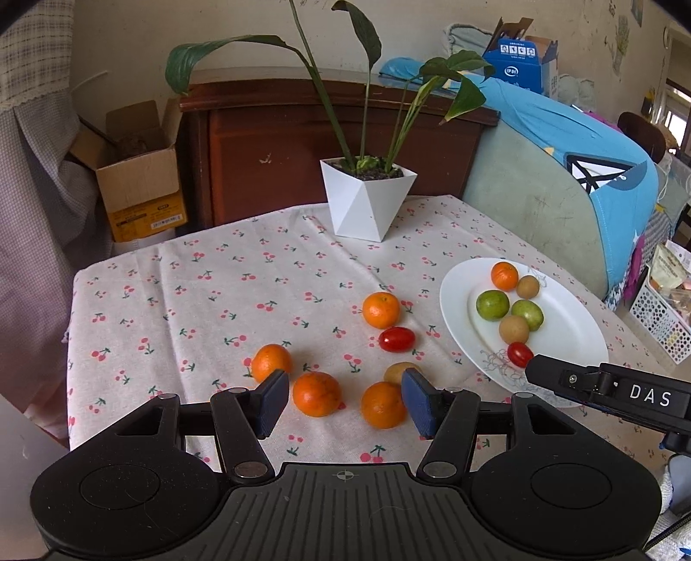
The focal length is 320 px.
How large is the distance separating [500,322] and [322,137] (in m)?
0.287

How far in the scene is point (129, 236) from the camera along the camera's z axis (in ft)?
1.385

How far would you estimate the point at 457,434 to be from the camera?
7.4cm

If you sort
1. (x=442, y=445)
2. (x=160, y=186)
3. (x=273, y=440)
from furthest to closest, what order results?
(x=160, y=186) → (x=273, y=440) → (x=442, y=445)

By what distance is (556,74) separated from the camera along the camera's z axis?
53.1cm

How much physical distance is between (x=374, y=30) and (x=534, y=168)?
0.327 m

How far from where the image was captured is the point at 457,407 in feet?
0.290

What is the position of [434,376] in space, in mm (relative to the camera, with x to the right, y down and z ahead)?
(69, 61, 244)

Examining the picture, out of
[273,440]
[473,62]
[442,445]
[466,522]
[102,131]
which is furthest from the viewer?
[102,131]

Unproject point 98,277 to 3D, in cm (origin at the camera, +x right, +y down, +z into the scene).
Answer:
(-26.1, -2.2, 26.5)

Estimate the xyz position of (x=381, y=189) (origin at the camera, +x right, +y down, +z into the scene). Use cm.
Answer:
(3.7, -11.8, 33.3)

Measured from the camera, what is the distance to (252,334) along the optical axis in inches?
9.90

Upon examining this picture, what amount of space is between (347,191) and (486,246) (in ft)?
0.692

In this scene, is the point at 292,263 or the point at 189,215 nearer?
the point at 292,263

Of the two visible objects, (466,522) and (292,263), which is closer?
(466,522)

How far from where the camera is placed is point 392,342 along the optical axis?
250mm

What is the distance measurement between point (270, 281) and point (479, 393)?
0.213 m

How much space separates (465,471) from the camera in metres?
0.061

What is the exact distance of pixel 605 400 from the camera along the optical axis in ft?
0.345

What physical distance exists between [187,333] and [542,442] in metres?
0.249

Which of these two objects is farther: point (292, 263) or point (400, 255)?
point (400, 255)

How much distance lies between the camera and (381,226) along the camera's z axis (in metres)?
0.373

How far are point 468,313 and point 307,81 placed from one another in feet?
0.949
